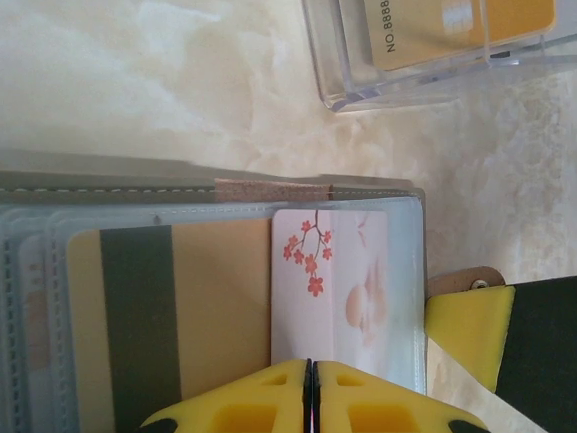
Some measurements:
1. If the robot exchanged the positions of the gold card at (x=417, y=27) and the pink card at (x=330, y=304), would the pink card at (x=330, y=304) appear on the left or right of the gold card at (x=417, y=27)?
right
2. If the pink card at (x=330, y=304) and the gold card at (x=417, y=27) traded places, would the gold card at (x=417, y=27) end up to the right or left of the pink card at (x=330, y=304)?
left
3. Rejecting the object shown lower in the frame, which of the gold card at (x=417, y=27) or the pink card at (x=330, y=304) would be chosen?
the gold card
